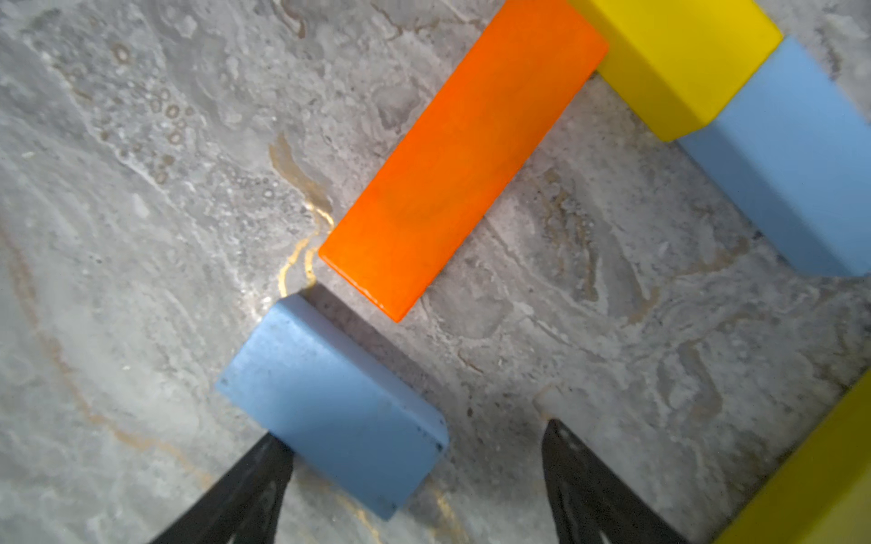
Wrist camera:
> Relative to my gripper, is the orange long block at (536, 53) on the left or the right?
right
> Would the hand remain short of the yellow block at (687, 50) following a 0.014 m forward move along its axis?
yes
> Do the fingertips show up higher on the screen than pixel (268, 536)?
yes
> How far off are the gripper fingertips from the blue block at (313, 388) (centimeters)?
roughly 3.9 cm
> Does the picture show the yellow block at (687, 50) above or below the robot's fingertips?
above
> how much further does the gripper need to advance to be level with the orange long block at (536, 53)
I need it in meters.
roughly 0.034 m
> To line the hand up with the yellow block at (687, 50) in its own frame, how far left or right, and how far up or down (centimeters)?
6.9 cm right, 10.0 cm up
